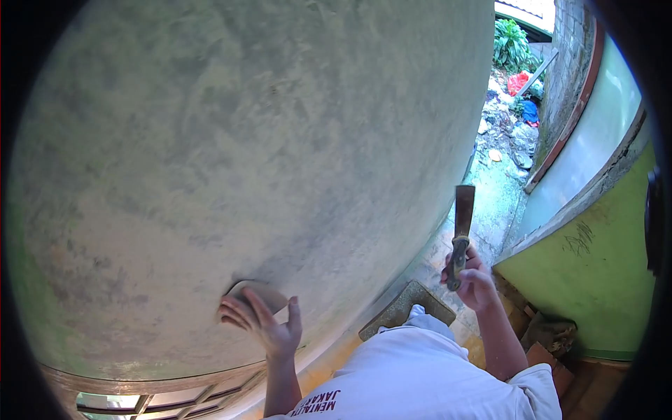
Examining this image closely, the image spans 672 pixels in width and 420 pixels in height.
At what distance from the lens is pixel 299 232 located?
293 mm

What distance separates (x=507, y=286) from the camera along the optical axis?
130.8cm

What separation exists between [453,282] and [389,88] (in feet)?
1.082

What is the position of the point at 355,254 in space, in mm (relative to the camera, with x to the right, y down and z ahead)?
(51, 83, 512)

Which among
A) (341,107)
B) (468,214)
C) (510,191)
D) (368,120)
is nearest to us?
(341,107)

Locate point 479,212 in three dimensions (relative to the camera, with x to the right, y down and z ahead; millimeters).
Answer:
(1306, -73, 1614)

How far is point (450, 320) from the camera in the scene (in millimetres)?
1154

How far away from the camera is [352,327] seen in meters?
1.609

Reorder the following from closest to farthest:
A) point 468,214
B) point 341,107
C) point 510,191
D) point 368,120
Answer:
point 341,107 → point 368,120 → point 468,214 → point 510,191

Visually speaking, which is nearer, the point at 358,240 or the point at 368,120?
the point at 368,120

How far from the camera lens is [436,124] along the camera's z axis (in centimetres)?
40.3

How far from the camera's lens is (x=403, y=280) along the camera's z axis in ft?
5.379

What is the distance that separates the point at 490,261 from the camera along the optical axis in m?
1.429

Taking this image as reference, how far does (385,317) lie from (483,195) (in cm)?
142.9

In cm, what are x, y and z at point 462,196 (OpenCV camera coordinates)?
(19.8, -3.8, 28.8)

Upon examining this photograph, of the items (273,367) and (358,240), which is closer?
(273,367)

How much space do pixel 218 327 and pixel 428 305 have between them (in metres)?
1.315

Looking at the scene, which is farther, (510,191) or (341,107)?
(510,191)

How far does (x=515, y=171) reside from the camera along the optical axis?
60.33 inches

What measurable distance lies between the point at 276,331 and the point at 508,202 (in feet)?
7.030

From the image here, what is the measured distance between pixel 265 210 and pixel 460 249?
303 mm

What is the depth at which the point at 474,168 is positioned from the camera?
177.1cm

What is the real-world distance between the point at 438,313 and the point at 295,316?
1.256 m
